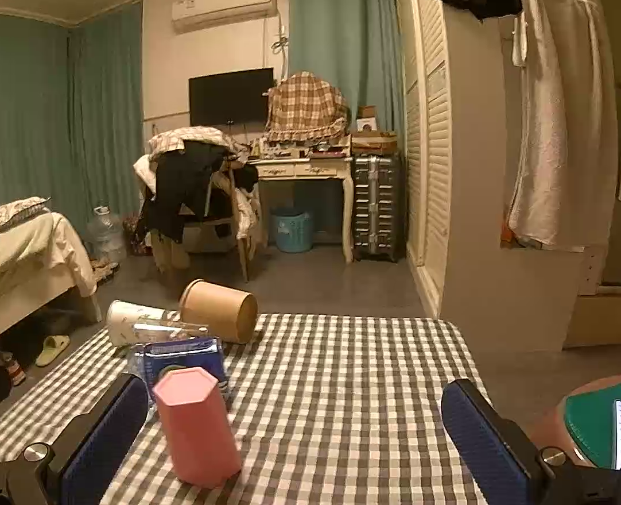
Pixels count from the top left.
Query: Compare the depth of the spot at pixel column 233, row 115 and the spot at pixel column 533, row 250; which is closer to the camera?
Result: the spot at pixel column 533, row 250
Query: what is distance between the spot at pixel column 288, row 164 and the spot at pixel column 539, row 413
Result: approx. 2.01 m
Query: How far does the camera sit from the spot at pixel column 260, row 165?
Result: approx. 2.34 m
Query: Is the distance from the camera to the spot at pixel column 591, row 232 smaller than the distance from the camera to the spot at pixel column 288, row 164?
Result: yes
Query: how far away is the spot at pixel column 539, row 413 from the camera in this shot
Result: approx. 0.91 m
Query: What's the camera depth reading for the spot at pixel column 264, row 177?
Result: approx. 2.35 m
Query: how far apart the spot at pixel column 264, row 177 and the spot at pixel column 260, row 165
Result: approx. 0.09 m
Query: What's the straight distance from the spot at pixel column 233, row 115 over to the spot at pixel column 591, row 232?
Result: approx. 2.53 m
